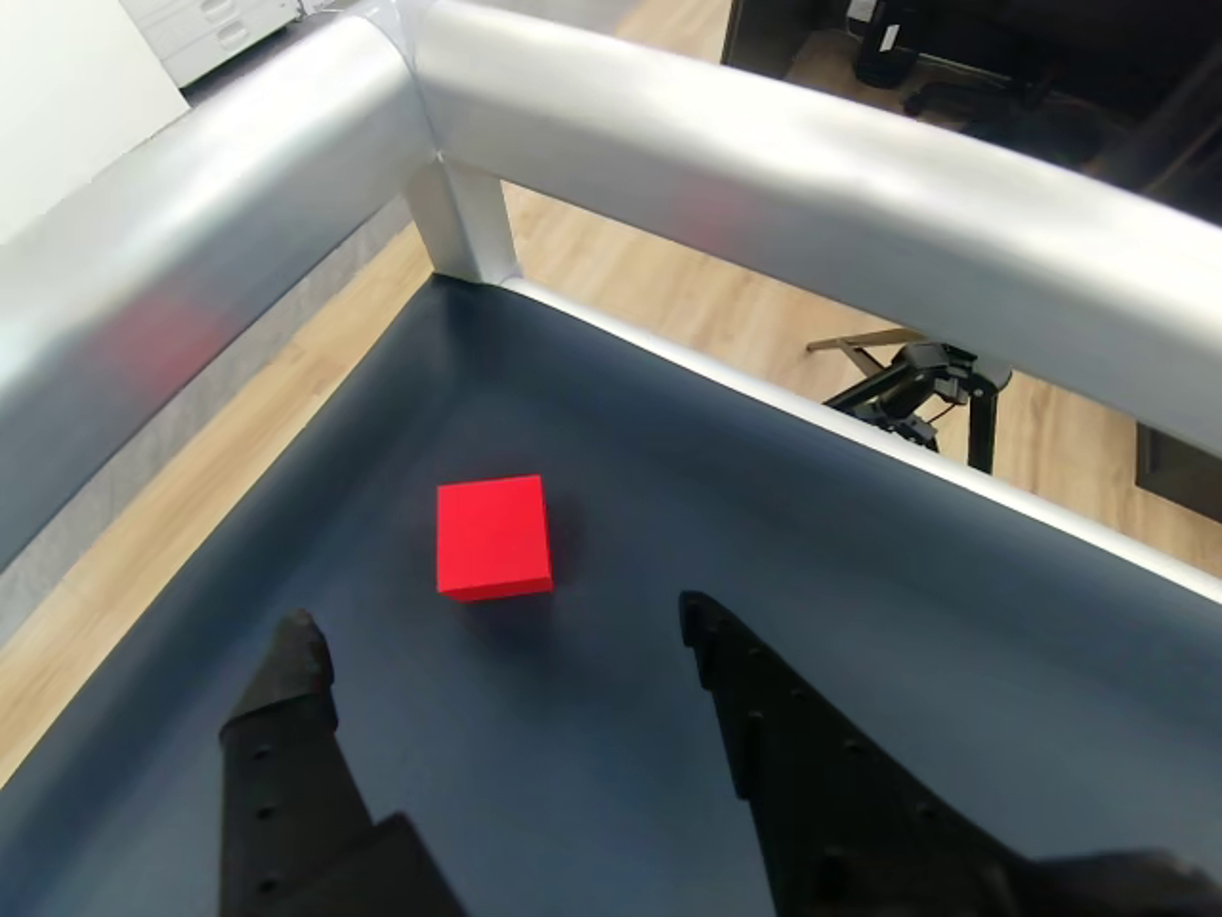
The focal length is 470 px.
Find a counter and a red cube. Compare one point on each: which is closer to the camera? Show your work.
Counter: pixel (800, 553), depth ≈ 15.5 cm
Red cube: pixel (495, 537), depth ≈ 12.9 cm
Depths: 12.9 < 15.5
Answer: red cube
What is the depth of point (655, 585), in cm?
15.1
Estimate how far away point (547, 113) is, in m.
0.116
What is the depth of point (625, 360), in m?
0.184
